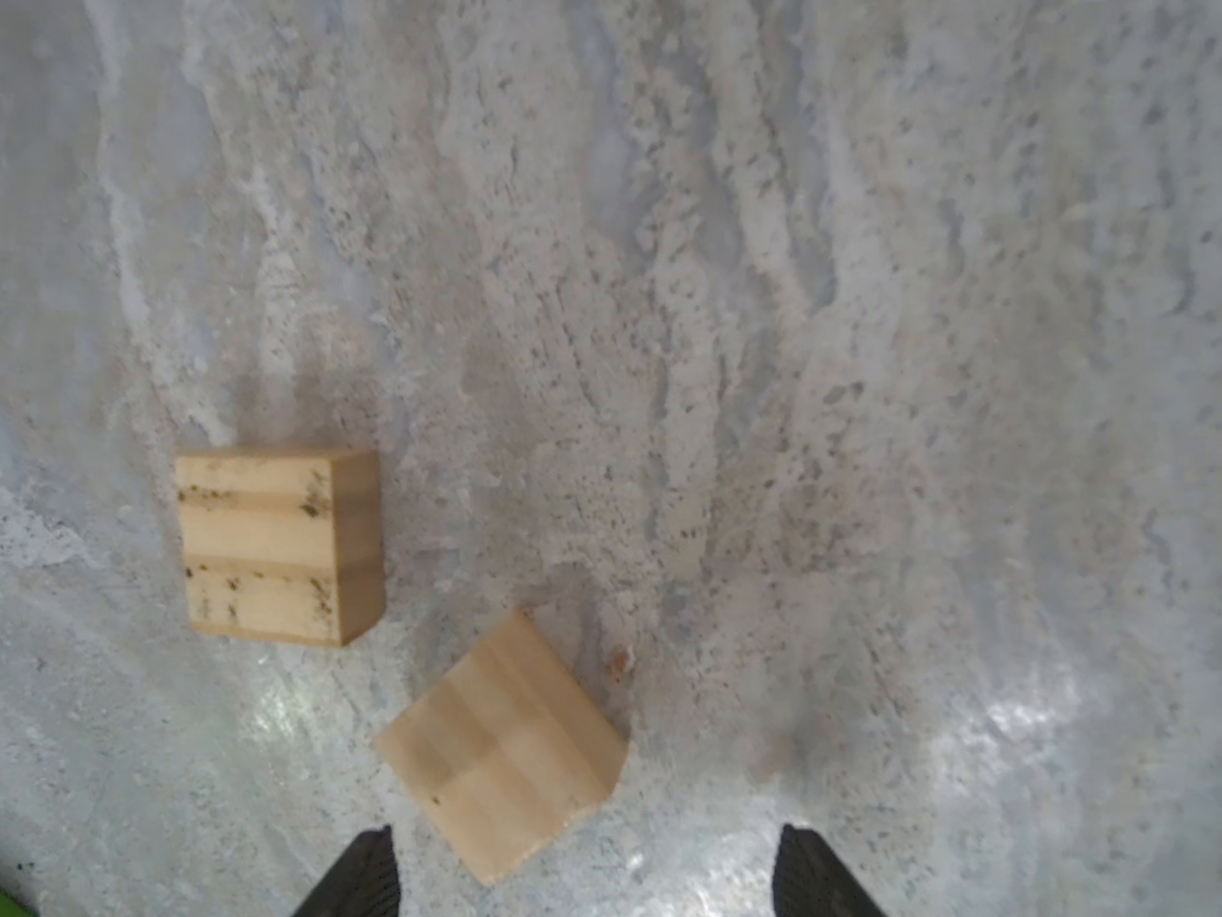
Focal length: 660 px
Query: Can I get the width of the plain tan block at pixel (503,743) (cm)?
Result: 3.3 cm
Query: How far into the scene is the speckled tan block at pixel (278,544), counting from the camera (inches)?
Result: 4.3 in
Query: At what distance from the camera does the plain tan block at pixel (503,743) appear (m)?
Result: 0.105 m
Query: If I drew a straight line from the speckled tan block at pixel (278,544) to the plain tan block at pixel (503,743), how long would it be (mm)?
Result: 48 mm
